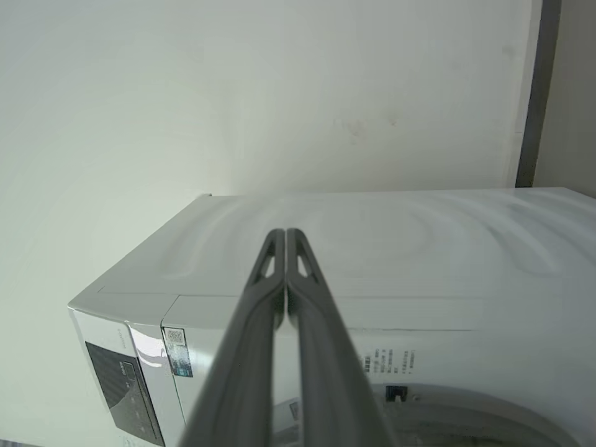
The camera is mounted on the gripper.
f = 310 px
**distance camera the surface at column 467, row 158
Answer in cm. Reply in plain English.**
80.6cm from the camera.

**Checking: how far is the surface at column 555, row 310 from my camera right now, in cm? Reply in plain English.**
That's 29.9cm.

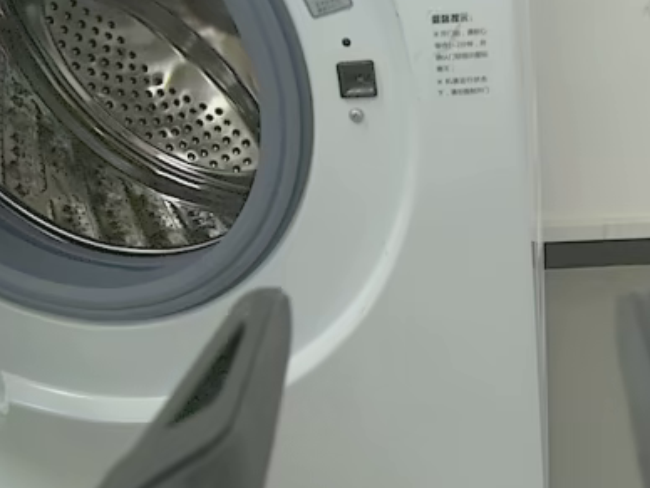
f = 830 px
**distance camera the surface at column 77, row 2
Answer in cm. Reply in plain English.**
92.9cm from the camera.

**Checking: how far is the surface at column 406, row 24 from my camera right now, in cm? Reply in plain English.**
That's 45.5cm.

